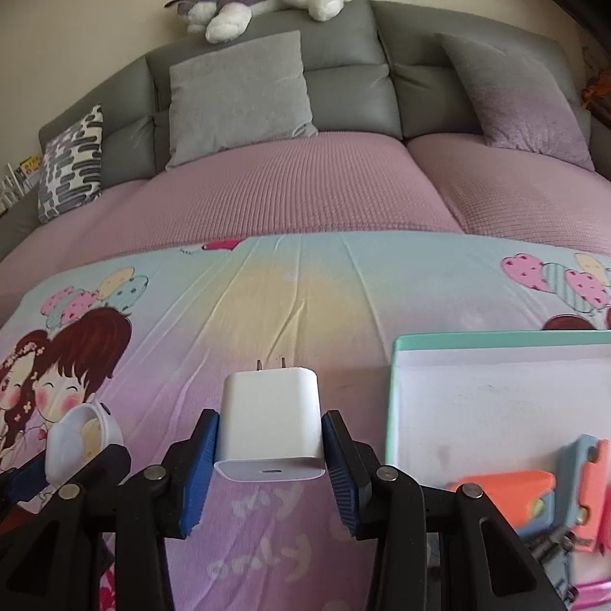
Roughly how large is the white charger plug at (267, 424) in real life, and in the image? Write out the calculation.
Physical size ≈ 3.9 cm
Endpoints: (218, 428), (320, 421)
Size in the image = sqrt((320 - 218)^2 + (428 - 421)^2) = 102 px
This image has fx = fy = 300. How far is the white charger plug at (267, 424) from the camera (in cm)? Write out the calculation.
Distance = focal length * physical size / size in the image = 300 * 3.9 / 102 = 11.5 cm
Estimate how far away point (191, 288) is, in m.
0.288
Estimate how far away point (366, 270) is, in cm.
24.4
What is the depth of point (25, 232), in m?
0.956
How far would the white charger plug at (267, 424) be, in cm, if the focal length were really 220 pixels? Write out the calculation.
Distance = focal length * physical size / size in the image = 220 * 3.9 / 102 = 8.4 cm
